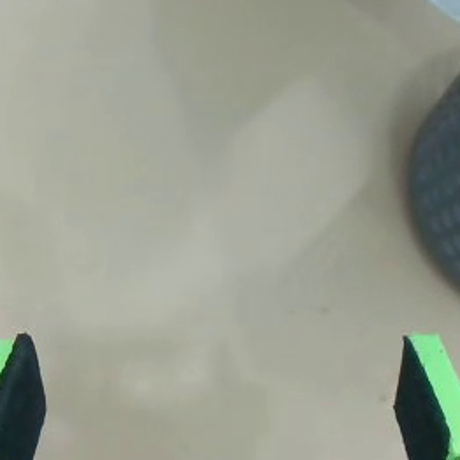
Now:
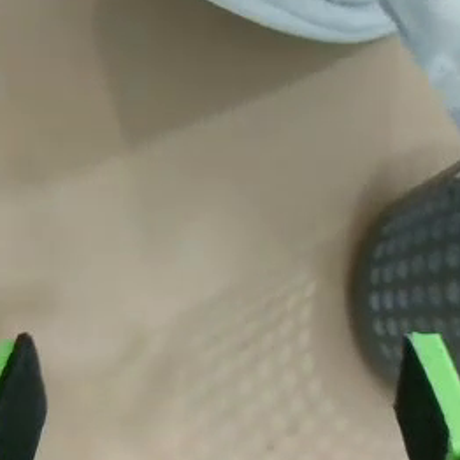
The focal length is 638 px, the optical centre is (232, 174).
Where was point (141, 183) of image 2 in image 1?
[172, 188]
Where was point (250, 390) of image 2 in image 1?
[344, 350]
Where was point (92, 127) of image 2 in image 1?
[108, 152]
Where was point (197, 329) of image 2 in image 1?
[273, 308]
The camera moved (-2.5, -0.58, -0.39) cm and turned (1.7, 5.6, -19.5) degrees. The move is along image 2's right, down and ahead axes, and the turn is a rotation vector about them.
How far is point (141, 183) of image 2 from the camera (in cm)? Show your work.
Match in image 1: (172, 188)
Lens distortion: small
Corrected for the turn = (172, 188) rotated by (-1.7, -5.6, 19.5) degrees = (105, 175)
Shift in x = 105 - 141 = -36 px
Pixels from centre = 105 - 232 = -127 px
Depth = (focal length · move right - pixels from centre · move ahead) / shift = (638 · (-2.5) - (-127) · (-0.39)) / (-36) = (-1595 - 49.53) / (-36) = -1644.53 / (-36) = 45.7 cm
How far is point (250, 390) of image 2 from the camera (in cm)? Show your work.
Match in image 1: (344, 350)
Lens distortion: too large to triangulate
Estimated depth ≈ 46.1 cm
